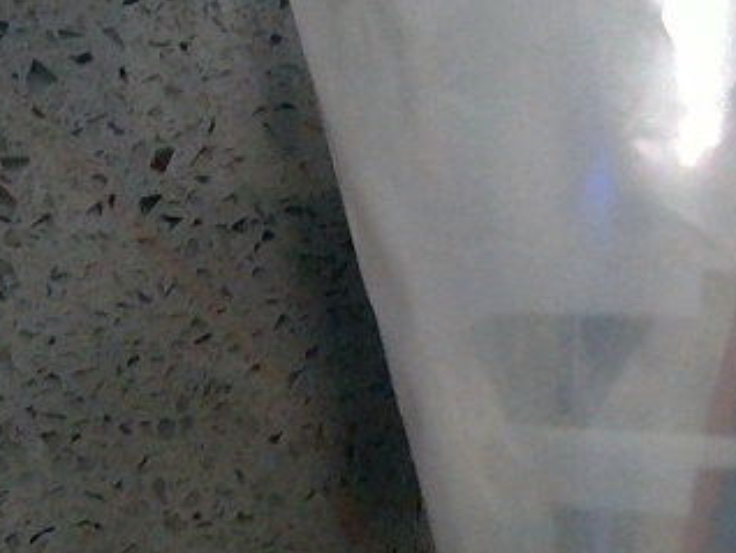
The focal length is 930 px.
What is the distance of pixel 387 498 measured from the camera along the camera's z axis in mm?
138

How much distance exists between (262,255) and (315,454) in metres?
0.029

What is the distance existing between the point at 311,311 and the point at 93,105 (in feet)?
0.125

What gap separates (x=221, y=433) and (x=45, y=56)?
0.050m

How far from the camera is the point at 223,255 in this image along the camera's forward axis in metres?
0.121

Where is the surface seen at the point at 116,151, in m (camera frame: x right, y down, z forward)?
(-0.029, -0.014, 0.113)

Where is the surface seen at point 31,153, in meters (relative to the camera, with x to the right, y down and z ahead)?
(-0.037, -0.013, 0.108)

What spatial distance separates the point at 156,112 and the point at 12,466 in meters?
0.045

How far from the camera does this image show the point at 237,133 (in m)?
0.121

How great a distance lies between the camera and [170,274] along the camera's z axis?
11.8 centimetres

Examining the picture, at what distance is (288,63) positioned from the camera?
12.4 cm

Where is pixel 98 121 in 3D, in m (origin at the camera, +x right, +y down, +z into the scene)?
(-0.031, -0.018, 0.112)

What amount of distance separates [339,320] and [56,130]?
0.044 metres

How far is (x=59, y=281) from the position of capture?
0.364 ft

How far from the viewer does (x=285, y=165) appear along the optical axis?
125 millimetres

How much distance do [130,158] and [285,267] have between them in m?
0.024

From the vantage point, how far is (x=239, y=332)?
0.123 meters

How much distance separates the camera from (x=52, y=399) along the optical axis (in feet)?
0.365
